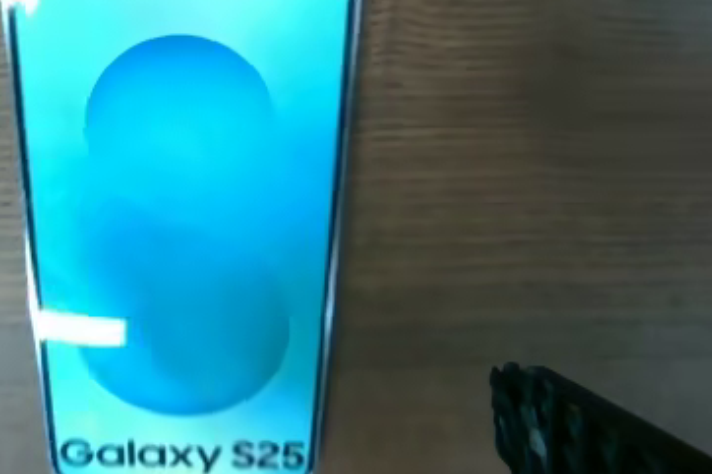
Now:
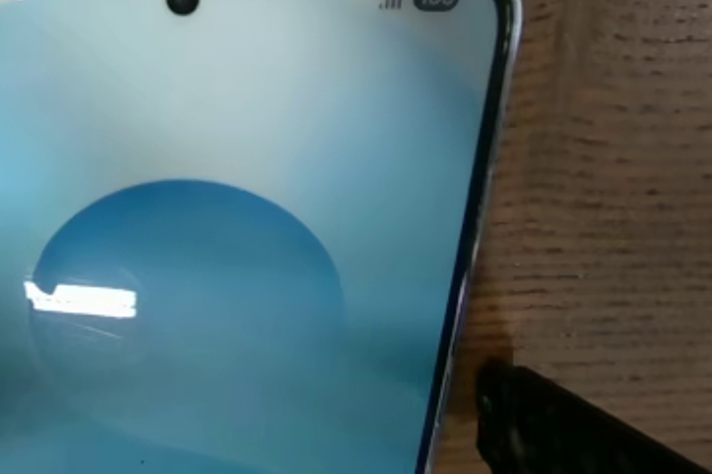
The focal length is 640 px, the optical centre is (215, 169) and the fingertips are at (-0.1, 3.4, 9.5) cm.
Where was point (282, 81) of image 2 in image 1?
out of view
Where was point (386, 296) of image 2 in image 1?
[299, 109]
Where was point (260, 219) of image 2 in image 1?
[224, 58]
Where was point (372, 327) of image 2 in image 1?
[290, 126]
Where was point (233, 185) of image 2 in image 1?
[208, 38]
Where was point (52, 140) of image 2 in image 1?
[105, 12]
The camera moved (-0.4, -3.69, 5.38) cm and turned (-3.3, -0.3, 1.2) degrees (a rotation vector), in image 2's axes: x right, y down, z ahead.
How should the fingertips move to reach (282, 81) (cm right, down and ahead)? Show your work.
Same point in image 1: out of view, so can't triangulate
Depth ~ 7.6 cm
Right of the camera = (x - centre x) * depth / focal length = (282 - 215) * 7.6 / 640 = 0.8 cm
Down from the camera = (y - centre y) * depth / focal length = (81 - 169) * 7.6 / 640 = -1.0 cm
From the fingertips = (right, down, depth) - fingertips = (0.8, -1.0, 7.6) - (-0.1, 3.4, 9.5) = (0.9, -4.4, -1.9) cm
Between the fingers? no
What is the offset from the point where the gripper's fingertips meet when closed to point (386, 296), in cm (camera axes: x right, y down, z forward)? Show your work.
Same point in image 1: (299, 109)
Lens distortion: small
With the camera's turn undone = (299, 109) rotated by (3.3, 0.3, -1.2) degrees = (301, 70)
Parallax in y = 70 - 296 = -226 px
Pixels from centre = 70 - 169 = -99 px
Depth = (focal length * move down - pixels from centre * move ahead) / parallax = (640 * (-3.69) - (-99) * 5.38) / (-226) = (-2361.6 - (-532.62)) / (-226) = -1828.98 / (-226) = 8.1 cm
Right of the camera = (x - centre x) * depth / focal length = (386 - 215) * 8.1 / 640 = 2.2 cm
Down from the camera = (y - centre y) * depth / focal length = (296 - 169) * 8.1 / 640 = 1.6 cm
From the fingertips = (right, down, depth) - fingertips = (2.2, 1.6, 8.1) - (-0.1, 3.4, 9.5) = (2.3, -1.8, -1.4) cm
Between the fingers? no
